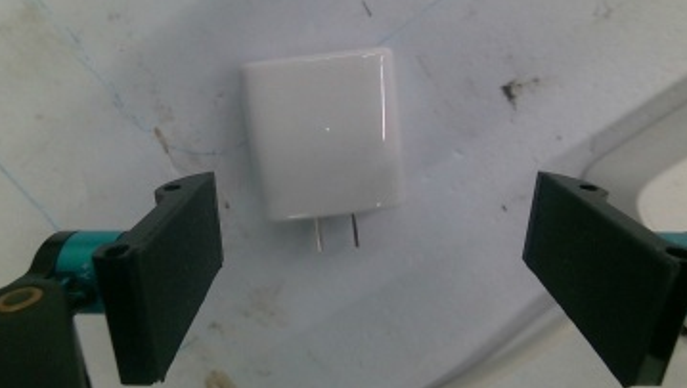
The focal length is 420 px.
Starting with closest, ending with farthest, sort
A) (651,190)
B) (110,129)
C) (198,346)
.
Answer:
1. (651,190)
2. (110,129)
3. (198,346)

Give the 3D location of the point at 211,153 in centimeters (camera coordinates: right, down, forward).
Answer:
(-4.8, -1.5, 15.1)

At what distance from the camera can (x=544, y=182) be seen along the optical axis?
0.104m

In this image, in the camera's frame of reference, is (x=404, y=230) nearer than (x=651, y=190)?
No

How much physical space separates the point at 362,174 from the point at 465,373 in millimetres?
105

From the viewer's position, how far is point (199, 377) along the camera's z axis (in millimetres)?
174

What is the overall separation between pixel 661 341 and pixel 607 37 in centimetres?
11.4

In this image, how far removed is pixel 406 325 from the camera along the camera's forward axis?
0.554 ft

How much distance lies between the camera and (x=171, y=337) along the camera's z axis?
8.0 centimetres

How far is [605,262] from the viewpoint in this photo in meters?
0.081

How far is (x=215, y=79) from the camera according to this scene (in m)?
0.145

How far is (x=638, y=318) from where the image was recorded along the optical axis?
0.073m

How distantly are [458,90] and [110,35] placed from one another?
12.2 cm

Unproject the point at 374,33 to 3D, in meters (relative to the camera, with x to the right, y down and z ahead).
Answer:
(0.010, -0.055, 0.142)

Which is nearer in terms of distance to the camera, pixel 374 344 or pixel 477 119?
pixel 477 119

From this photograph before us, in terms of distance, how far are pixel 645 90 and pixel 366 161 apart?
0.351 feet

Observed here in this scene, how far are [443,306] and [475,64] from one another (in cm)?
9.3

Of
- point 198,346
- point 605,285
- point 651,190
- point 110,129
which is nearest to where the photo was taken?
point 605,285

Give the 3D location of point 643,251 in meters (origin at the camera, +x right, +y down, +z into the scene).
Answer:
(0.051, 0.010, 0.071)

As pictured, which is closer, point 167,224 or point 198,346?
point 167,224

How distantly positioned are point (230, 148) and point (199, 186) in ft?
0.166

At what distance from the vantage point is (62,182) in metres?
0.153

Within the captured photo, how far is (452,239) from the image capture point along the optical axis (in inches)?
6.31
